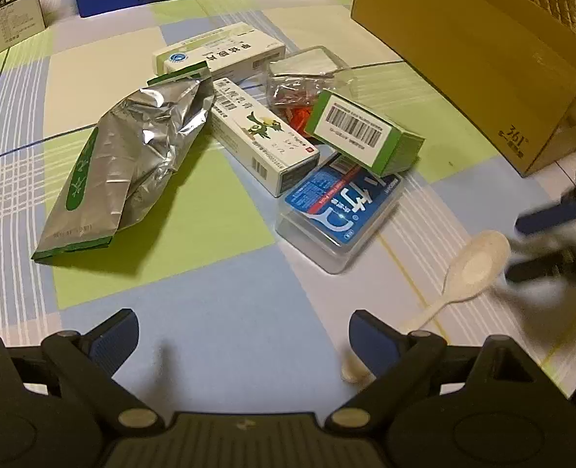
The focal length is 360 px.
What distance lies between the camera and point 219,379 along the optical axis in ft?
0.621

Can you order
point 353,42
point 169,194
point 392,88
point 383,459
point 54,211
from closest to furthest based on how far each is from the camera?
point 383,459, point 54,211, point 169,194, point 392,88, point 353,42

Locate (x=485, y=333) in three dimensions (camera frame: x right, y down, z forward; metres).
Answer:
(0.140, 0.069, 0.224)

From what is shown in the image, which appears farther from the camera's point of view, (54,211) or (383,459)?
(54,211)

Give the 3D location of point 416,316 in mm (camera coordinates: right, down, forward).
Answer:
(85, 53, 226)

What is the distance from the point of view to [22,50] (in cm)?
34.4

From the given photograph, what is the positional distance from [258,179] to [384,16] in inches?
12.37

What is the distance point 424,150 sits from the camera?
0.317m

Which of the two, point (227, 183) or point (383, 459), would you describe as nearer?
point (383, 459)

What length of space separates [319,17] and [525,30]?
0.962ft

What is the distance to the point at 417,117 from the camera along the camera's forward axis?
0.345m

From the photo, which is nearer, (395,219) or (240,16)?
(395,219)

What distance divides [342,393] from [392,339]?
0.103m

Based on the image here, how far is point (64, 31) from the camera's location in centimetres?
37.4

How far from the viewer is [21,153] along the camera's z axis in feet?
0.837

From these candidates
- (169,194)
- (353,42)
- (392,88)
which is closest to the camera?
(169,194)

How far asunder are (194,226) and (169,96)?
10.4cm

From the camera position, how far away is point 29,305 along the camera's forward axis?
19.0cm

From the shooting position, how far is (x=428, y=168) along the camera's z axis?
11.97 inches

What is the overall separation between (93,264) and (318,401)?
0.163 metres

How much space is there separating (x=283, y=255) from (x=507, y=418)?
0.189 meters

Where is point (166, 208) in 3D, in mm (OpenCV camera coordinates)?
(-84, -18, 245)

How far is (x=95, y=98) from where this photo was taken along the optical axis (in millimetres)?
303
